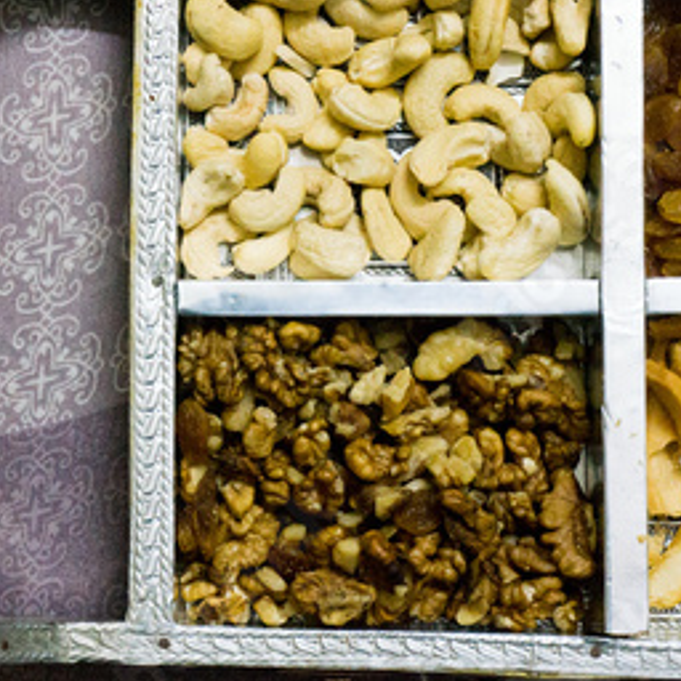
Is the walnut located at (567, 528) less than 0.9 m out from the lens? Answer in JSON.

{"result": true}

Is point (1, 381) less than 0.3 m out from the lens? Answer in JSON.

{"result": false}

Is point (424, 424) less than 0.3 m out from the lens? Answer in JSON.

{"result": false}

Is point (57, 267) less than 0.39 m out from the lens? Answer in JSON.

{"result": false}

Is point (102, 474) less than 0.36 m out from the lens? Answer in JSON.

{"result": false}

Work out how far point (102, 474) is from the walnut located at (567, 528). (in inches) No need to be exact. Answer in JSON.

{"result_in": 5}

